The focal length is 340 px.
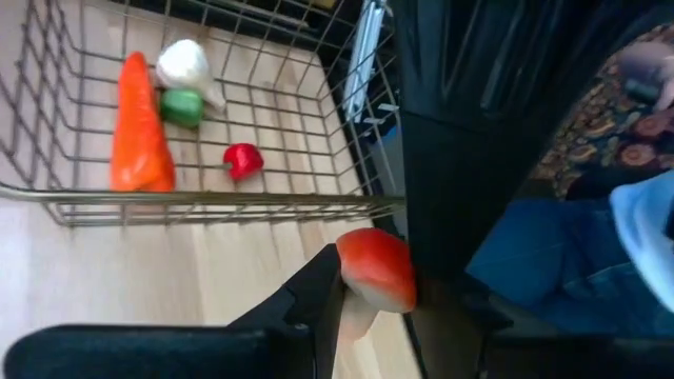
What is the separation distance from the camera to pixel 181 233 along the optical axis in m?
0.27

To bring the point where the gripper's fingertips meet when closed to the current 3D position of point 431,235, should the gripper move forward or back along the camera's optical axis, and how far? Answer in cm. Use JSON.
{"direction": "back", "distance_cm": 2.4}

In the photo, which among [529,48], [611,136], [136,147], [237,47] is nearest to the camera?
[529,48]

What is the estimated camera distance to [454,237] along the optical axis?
0.272ft

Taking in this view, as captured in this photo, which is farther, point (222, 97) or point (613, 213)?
point (613, 213)

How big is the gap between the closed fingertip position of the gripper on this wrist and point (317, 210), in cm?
22.1

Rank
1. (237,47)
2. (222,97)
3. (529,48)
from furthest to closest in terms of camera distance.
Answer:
(237,47) → (222,97) → (529,48)

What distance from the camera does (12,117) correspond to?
0.24m

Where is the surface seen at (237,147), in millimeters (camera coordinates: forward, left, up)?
(296, 89, 39)

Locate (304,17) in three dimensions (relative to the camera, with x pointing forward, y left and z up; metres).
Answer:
(0.421, 0.044, 0.218)

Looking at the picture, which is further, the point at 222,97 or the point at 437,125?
the point at 222,97

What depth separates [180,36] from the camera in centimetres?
34.9

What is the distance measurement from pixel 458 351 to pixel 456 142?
0.140 feet

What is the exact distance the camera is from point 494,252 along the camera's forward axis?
707 millimetres

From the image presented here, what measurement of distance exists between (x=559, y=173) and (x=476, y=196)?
1.63 meters

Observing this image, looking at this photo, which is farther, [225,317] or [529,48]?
[225,317]

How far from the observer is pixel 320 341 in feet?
0.21

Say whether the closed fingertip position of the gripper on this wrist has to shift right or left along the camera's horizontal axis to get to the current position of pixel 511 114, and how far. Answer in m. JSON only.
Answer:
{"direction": "right", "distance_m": 0.025}

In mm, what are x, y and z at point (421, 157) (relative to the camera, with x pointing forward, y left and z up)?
(80, -19, 8)

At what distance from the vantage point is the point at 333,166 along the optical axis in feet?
1.27

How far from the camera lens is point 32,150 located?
0.23m

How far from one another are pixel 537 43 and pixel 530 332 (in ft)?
0.17

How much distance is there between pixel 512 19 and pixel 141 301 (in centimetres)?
26.2

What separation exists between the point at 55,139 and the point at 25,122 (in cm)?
2.1

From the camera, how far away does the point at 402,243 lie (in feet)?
0.32

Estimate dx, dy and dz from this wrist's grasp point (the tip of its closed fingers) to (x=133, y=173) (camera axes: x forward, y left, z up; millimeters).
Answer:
(125, 153, 33)

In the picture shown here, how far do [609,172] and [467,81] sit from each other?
93.4 centimetres
